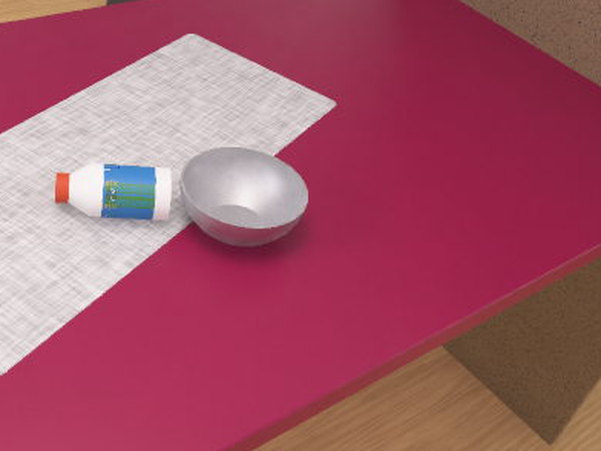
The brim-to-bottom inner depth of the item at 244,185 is 5.0 centimeters.
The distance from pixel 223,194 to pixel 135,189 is 11.1 centimeters.
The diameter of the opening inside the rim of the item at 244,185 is 12.3 centimeters.
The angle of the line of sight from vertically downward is 51 degrees.
